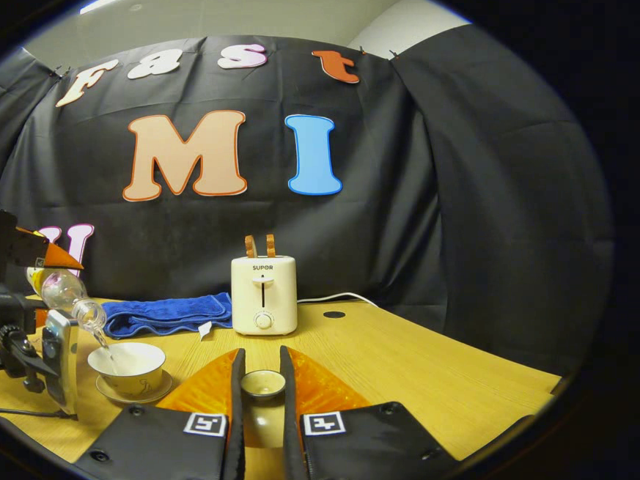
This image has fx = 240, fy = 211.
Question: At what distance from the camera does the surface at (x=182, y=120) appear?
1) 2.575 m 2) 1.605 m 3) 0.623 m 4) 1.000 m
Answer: 3

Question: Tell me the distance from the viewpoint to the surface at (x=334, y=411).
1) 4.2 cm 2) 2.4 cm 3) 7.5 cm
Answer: 3

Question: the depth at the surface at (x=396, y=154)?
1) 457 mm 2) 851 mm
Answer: 2

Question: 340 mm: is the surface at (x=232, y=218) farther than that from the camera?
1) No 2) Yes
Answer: 2

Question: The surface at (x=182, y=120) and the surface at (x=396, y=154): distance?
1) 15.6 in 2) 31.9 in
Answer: 2

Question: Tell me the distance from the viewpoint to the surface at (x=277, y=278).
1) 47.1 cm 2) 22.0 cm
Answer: 1

